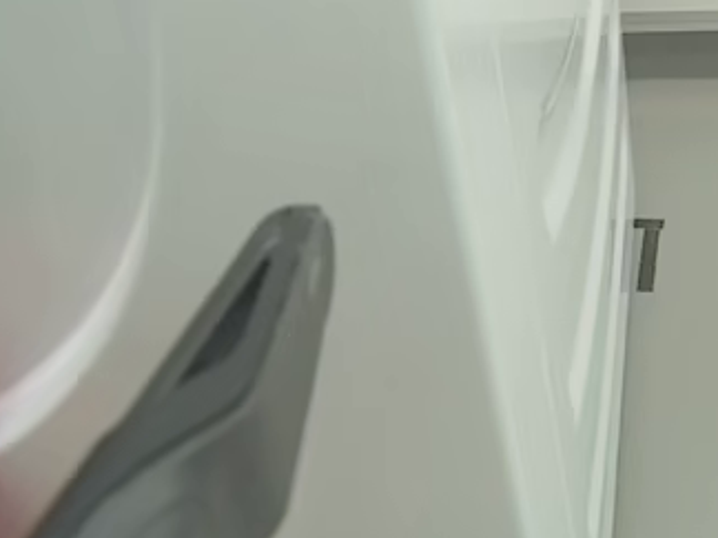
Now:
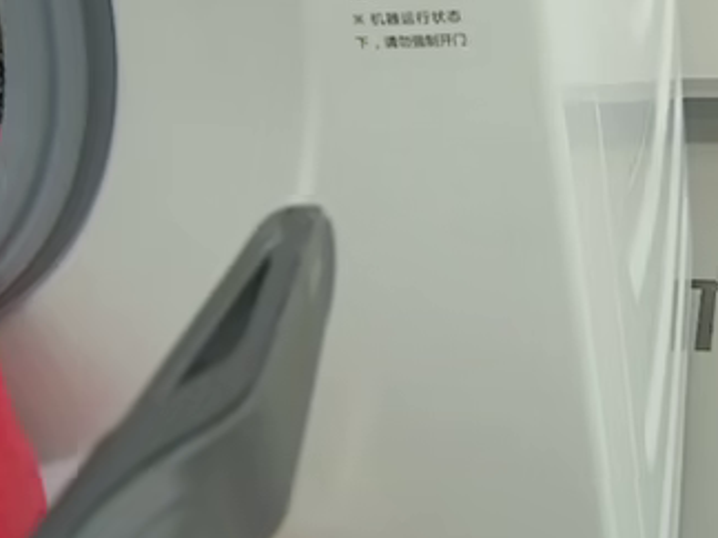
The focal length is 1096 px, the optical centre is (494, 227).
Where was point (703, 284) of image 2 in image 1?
[647, 224]
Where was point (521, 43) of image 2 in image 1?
out of view
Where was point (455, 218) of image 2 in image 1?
[324, 147]
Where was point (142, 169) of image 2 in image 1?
out of view
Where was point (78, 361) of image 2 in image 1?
out of view
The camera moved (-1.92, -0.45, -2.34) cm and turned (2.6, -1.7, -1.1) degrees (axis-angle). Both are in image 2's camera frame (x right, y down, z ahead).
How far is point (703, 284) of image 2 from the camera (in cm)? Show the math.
In image 1: (647, 224)
Lens distortion: small
Corrected for the turn = (647, 224) rotated by (-2.6, 1.7, 1.1) degrees = (680, 277)
Disparity in x = 680 − 703 = -23 px
Pixels from centre = 680 − 494 = 186 px
Depth = (focal length × move right − pixels from centre × move ahead) / disparity = (1096 × (-1.92) − 186 × (-2.34)) / (-23) = (-2104.32 − (-435.24)) / (-23) = -1669.08 / (-23) = 72.6 cm
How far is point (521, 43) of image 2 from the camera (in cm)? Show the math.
In image 1: out of view, so can't triangulate
Depth ≈ 22.6 cm
